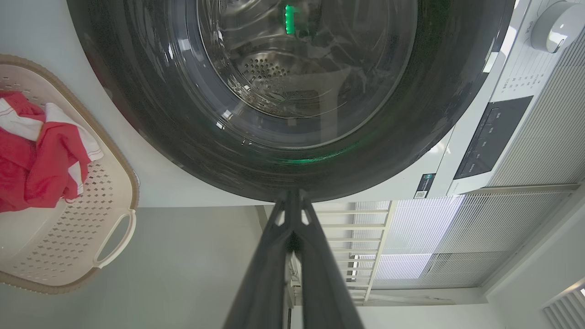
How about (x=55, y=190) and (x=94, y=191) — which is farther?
(x=94, y=191)

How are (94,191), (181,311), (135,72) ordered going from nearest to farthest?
(135,72) < (94,191) < (181,311)

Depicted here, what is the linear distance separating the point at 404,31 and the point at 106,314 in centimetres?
78.2

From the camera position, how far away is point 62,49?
0.960ft

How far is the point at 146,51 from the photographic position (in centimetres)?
26.8

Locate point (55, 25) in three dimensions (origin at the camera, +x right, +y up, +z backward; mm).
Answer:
(-313, 177, -274)

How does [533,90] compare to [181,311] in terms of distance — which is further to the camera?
[181,311]

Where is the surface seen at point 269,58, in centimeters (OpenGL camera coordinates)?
(-3.4, 15.1, -33.6)

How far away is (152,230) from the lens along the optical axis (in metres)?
0.65

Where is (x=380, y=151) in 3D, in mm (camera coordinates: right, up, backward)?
(130, 10, -328)

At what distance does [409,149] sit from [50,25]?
0.52 meters

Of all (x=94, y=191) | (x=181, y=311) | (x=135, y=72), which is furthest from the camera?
(x=181, y=311)

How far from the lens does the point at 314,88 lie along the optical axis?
34.9cm

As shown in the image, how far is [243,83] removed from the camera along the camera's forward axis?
355 mm

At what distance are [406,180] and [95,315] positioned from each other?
69.9 cm

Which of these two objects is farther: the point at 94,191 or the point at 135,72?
the point at 94,191

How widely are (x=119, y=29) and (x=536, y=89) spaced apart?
21.57 inches

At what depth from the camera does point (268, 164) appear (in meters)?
0.36

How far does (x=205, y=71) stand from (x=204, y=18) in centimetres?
7.0

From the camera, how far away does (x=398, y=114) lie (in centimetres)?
30.1

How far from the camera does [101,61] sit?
26.5 centimetres

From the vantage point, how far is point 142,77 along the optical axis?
0.929ft

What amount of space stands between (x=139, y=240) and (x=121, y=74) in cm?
49.9
